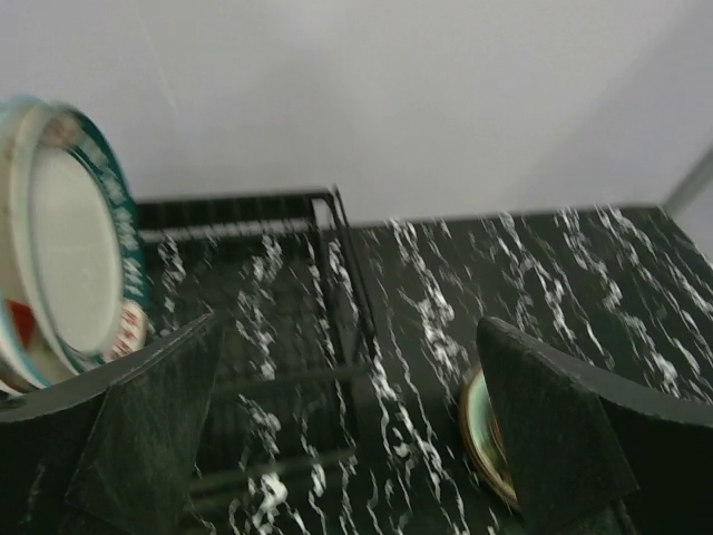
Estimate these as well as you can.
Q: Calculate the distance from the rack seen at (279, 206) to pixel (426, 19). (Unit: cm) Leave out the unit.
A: 34.1
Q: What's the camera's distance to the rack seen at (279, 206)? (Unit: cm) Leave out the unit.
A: 70.1
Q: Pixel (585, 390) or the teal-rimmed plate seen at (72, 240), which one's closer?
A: pixel (585, 390)
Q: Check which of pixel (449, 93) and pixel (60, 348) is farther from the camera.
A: pixel (449, 93)
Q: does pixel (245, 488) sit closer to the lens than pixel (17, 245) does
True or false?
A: False.
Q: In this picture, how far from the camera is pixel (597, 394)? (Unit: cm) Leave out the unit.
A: 8.1
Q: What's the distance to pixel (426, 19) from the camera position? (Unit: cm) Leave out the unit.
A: 52.8
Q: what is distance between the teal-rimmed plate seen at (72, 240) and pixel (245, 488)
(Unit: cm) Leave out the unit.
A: 33.2
